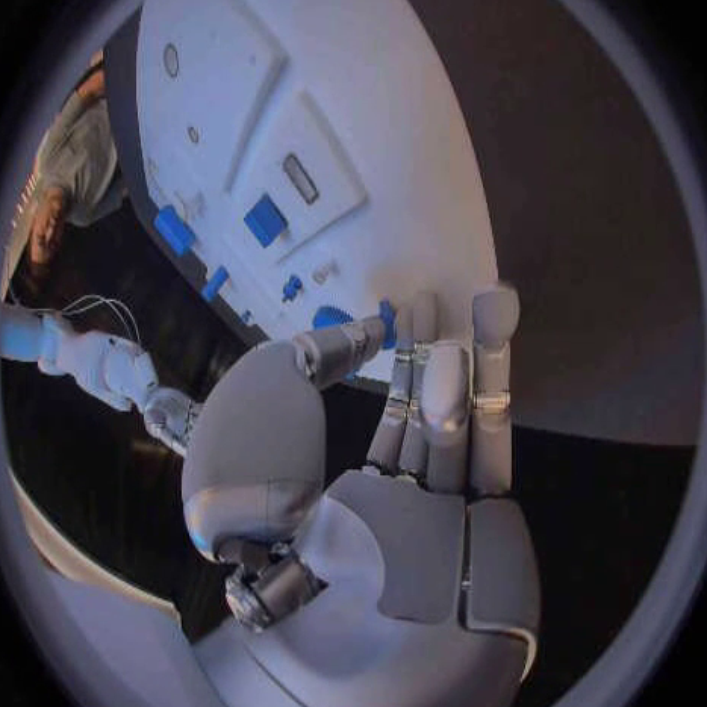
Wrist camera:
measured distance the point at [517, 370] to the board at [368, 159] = 15.0cm
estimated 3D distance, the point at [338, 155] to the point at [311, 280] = 9.8cm
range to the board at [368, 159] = 7.6cm
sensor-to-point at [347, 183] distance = 8.3cm
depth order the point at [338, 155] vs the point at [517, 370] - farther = The point at [517, 370]
